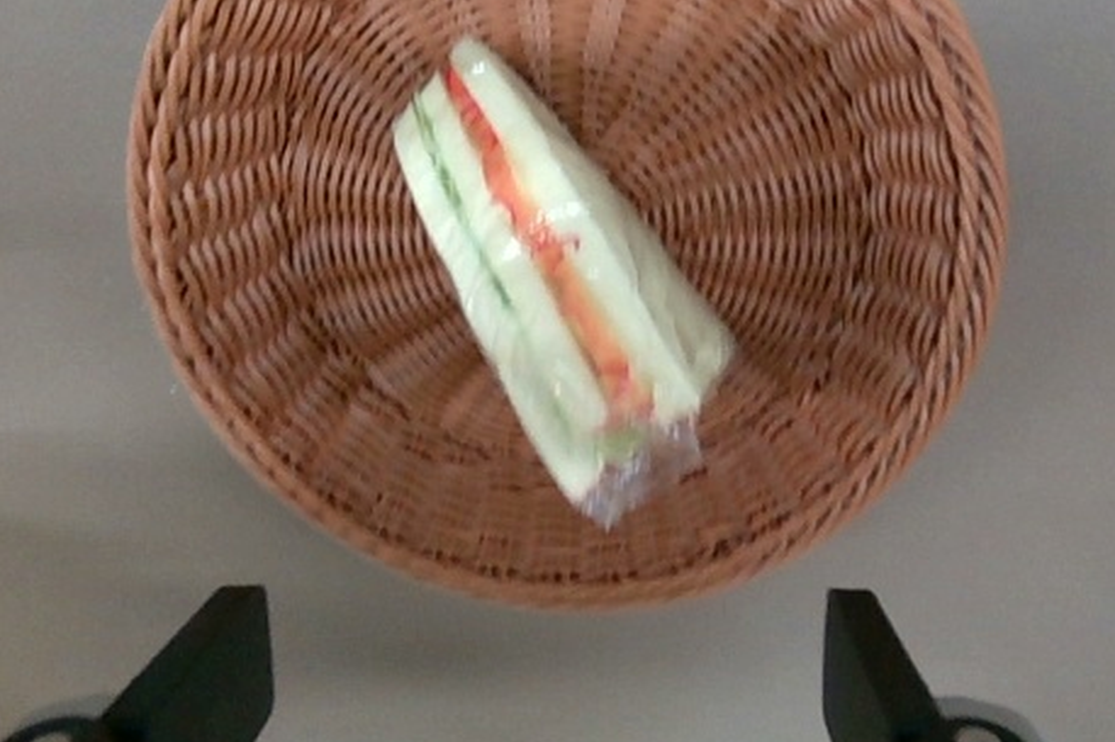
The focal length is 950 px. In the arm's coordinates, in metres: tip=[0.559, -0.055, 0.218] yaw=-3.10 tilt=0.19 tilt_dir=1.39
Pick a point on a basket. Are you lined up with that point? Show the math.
Basket: at (863, 20)
Where the gripper would land: (593, 361)
Error right in the image ≈ 0.083 m
Error up in the image ≈ 0.085 m
Image right, in the arm's axes = (cos(yaw), sin(yaw)) = (cos(-3.10), sin(-3.10)) = (-0.999, -0.042)
Image up, in the arm's axes = (-sin(yaw), cos(yaw)) = (0.042, -0.999)
Move = error right * image right + error up * image up = 0.083 * (-0.999, -0.042) + 0.085 * (0.042, -0.999) = (-0.079, -0.088) m
Target = tip + move = (0.559, -0.055) + (-0.079, -0.088) = (0.480, -0.143) m
Length of the move = sqrt((-0.079)^2 + (-0.088)^2) = 0.118 m
Lined up (within 0.02 m)? 0.118 >= 0.02, so no
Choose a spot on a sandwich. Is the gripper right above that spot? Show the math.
Sandwich: at (558, 276)
Where the gripper would land: (593, 361)
Error right in the image ≈ -0.011 m
Error up in the image ≈ 0.017 m
Image right, in the arm's axes = (cos(yaw), sin(yaw)) = (cos(-3.10), sin(-3.10)) = (-0.999, -0.042)
Image up, in the arm's axes = (-sin(yaw), cos(yaw)) = (0.042, -0.999)
Move = error right * image right + error up * image up = -0.011 * (-0.999, -0.042) + 0.017 * (0.042, -0.999) = (0.012, -0.017) m
Target = tip + move = (0.559, -0.055) + (0.012, -0.017) = (0.571, -0.072) m
Length of the move = sqrt(0.012^2 + (-0.017)^2) = 0.021 m
Lined up (within 0.02 m)? 0.021 >= 0.02, so no
